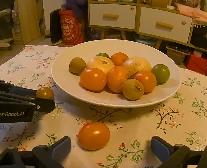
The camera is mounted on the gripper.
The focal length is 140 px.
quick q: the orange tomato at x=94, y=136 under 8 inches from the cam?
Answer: Yes.
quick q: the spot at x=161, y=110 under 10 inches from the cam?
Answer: Yes.
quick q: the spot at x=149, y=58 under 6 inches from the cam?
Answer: No.
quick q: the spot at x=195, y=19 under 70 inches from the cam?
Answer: Yes.
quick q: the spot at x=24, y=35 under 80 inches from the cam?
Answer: Yes.
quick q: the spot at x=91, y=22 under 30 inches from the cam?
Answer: No.
